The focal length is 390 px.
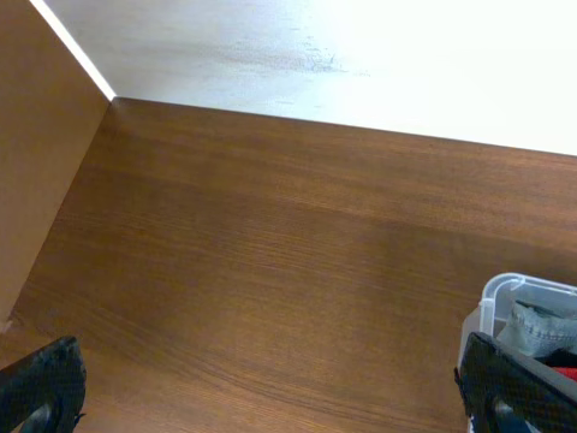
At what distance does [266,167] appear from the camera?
0.621m

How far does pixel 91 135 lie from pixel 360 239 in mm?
505

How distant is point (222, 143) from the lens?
2.131ft

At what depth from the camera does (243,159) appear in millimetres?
632

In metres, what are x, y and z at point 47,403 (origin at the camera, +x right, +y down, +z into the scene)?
(-0.050, 0.039, 0.079)

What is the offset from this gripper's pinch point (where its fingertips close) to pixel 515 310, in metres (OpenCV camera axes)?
(0.240, 0.065, 0.315)

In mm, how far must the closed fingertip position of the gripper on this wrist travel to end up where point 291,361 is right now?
438

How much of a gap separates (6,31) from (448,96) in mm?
590

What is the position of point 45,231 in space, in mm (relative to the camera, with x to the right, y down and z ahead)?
(-396, 25, 621)

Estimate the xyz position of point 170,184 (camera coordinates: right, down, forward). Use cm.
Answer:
(-19.3, -5.2, 63.1)

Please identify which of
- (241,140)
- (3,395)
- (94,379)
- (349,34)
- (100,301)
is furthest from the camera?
(241,140)

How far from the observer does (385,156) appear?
60.2 cm

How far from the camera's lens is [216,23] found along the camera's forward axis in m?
0.495

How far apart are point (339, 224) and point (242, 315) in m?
0.189

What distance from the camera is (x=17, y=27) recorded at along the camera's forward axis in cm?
51.4

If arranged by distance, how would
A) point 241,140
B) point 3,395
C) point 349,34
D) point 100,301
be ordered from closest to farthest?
point 3,395 → point 349,34 → point 100,301 → point 241,140

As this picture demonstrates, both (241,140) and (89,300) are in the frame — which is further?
(241,140)

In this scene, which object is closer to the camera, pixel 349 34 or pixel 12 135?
pixel 349 34

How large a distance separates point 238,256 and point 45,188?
33.3 centimetres

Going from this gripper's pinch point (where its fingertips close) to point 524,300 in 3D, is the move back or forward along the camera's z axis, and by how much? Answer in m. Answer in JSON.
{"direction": "forward", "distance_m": 0.309}

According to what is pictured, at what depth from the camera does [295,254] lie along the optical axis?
56.0 cm

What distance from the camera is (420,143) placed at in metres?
0.603

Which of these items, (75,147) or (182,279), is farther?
(75,147)

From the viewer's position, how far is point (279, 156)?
0.626 metres

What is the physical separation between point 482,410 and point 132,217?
606 millimetres

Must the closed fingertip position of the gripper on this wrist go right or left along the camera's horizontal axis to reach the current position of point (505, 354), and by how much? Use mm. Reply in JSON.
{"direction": "right", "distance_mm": 48}

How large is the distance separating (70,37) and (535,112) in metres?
0.677
